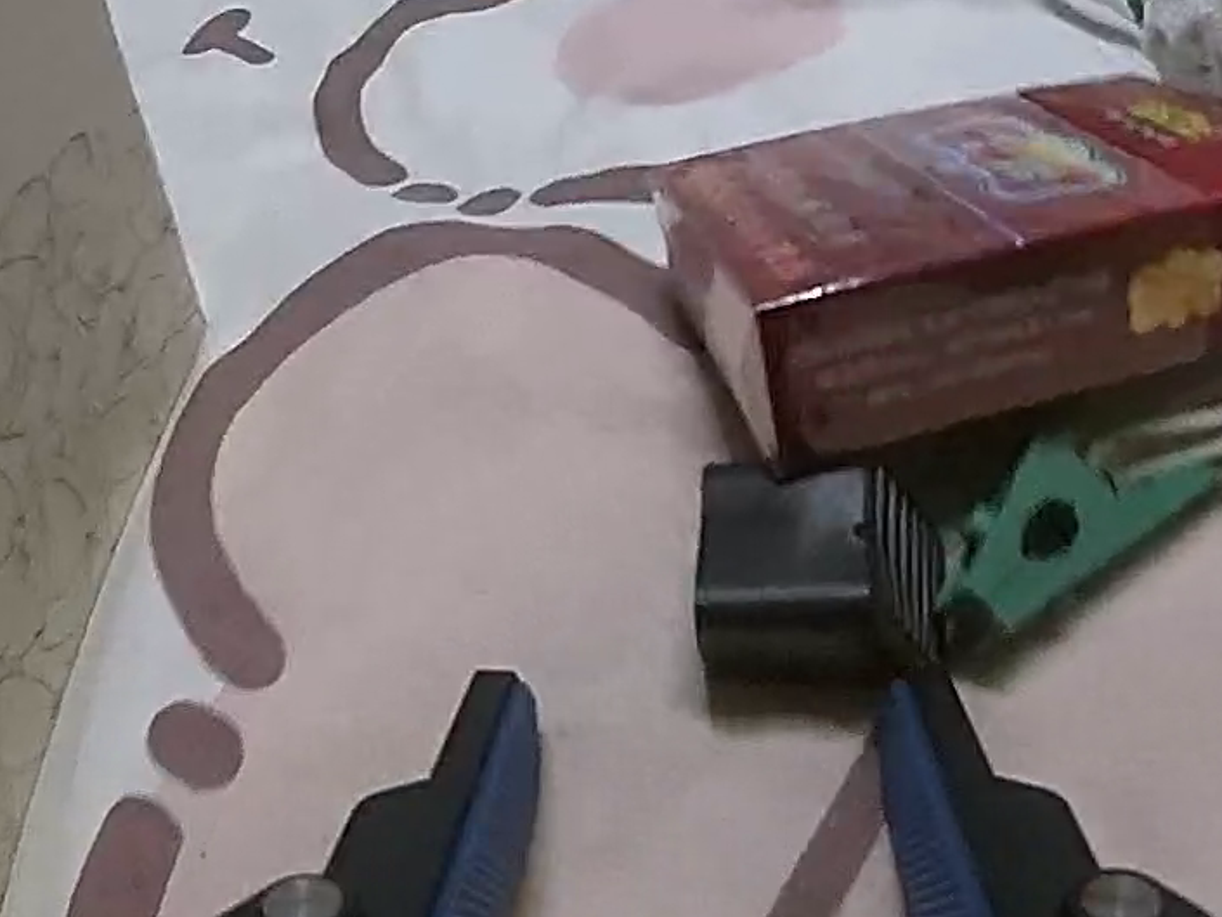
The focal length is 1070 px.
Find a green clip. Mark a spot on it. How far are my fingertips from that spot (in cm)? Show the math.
Where the fingertips would meet: pixel (698, 709), depth ≈ 13.1 cm
Green clip: pixel (1061, 522), depth ≈ 12.7 cm
Ahead = object depth - fingertip depth = 12.7 - 13.1 = -0.4 cm
Right of the fingertips ≈ 4.5 cm
Down from the fingertips ≈ -2.4 cm
Total distance = √(ahead² + right² + down²) = √((-0.4)² + 4.5² + (-2.4)²) = 5.1 cm
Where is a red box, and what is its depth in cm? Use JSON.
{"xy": [917, 271], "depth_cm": 11.2}
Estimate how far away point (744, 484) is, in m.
0.123
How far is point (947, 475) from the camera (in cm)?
12.7
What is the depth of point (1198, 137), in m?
0.134
